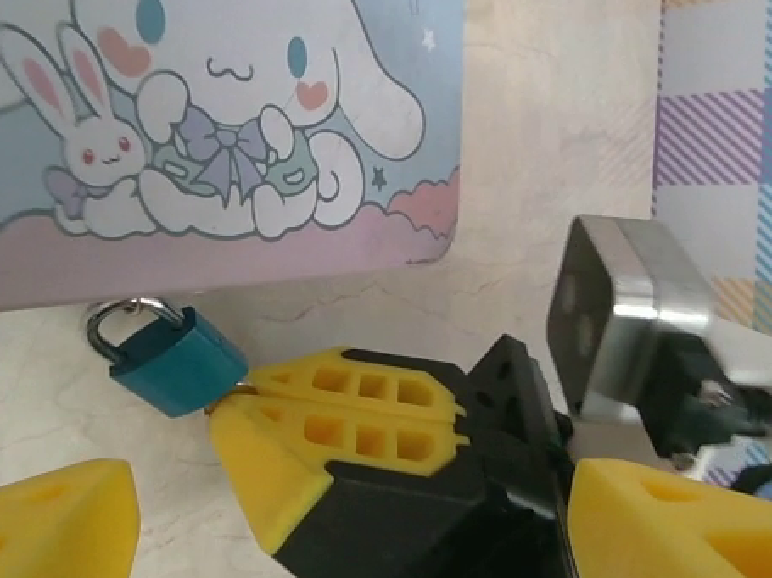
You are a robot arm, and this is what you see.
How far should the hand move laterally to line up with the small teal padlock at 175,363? left 40 millimeters
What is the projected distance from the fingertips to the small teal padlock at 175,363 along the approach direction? about 58 millimeters
